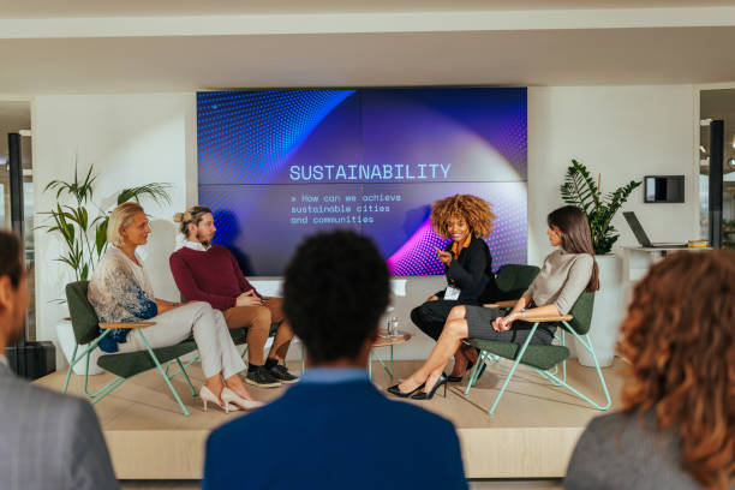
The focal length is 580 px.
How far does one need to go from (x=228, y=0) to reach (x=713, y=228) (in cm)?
493

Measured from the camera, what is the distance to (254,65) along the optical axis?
4.88 meters

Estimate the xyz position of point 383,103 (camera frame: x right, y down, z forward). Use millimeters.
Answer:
(152, -1325, 5473)

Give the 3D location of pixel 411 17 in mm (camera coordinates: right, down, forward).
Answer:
(316, -1639, 4199)

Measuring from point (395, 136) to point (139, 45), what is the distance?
2315mm

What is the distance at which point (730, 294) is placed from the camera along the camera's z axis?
3.37 ft

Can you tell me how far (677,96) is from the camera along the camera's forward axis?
562 cm

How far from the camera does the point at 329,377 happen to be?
1.02 m

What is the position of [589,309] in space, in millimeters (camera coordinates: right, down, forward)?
(1452, 421, 3820)

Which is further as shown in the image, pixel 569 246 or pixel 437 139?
pixel 437 139

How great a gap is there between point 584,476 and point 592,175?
499cm

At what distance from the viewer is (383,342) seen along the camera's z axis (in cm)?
392

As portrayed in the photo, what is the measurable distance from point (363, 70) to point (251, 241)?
187 cm

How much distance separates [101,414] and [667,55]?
5.02m

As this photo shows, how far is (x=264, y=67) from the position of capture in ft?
16.2

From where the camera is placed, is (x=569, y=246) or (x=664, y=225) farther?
(x=664, y=225)

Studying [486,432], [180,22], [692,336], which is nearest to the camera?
[692,336]

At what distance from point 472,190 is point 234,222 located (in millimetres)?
2254

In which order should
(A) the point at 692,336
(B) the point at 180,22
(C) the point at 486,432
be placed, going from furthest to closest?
(B) the point at 180,22 > (C) the point at 486,432 > (A) the point at 692,336

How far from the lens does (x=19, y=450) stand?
1.12 m

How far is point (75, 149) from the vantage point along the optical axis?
18.4 ft

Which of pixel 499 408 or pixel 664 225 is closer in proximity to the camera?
pixel 499 408

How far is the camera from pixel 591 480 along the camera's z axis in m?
1.09
